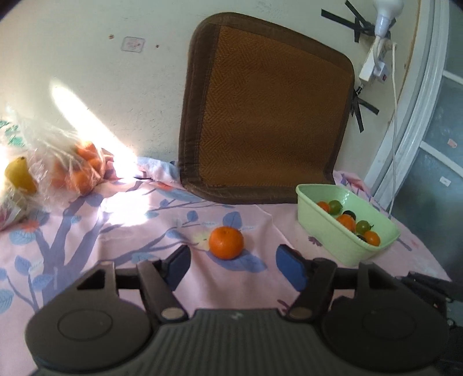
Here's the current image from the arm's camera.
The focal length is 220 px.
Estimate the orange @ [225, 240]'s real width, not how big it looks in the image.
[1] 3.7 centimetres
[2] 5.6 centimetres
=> [1] 3.7 centimetres
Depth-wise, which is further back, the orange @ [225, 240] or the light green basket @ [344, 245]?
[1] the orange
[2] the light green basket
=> [2] the light green basket
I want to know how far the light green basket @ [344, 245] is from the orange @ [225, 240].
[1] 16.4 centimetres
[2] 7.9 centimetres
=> [1] 16.4 centimetres
